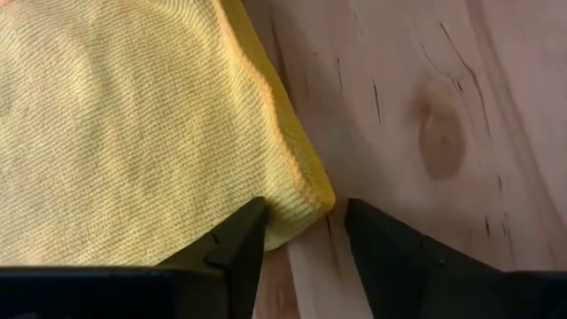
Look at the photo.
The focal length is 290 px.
By how much, and which way, is the yellow towel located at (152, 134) off to the side of the gripper, in millimetres?
64 mm to the left
Camera frame question: should the TCP go up or down to point at the yellow towel?
Up
Report the depth value at the yellow towel. (in millimetres)
115 mm
